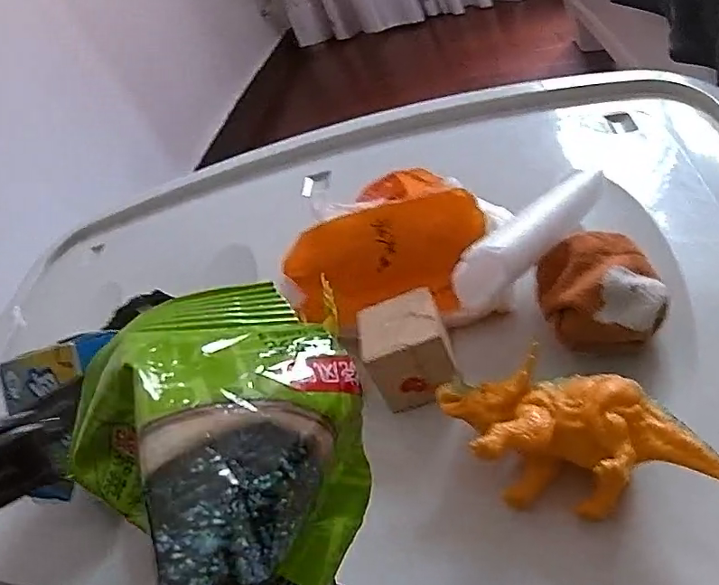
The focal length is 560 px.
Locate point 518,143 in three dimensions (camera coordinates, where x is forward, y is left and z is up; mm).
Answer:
(364, -111, 106)

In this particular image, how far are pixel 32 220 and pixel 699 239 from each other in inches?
34.31

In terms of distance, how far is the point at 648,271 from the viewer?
217 millimetres

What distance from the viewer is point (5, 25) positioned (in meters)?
0.76

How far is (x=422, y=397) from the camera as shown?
237 millimetres

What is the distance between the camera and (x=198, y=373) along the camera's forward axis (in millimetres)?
83

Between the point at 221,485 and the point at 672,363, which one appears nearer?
the point at 221,485

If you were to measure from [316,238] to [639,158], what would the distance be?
0.695 feet

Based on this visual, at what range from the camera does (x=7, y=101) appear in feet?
2.47

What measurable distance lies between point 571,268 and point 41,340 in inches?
15.54

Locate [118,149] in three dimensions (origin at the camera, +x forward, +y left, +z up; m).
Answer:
(1.012, 0.460, 0.304)

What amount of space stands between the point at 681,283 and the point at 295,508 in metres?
0.24

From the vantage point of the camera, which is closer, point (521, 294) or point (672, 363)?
point (672, 363)

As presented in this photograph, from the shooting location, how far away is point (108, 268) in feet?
1.45

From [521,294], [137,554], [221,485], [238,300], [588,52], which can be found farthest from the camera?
[588,52]

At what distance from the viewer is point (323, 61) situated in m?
1.82

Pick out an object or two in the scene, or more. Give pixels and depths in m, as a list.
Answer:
- green snack bag (228, 480): 0.072 m

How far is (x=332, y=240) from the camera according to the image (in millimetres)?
279
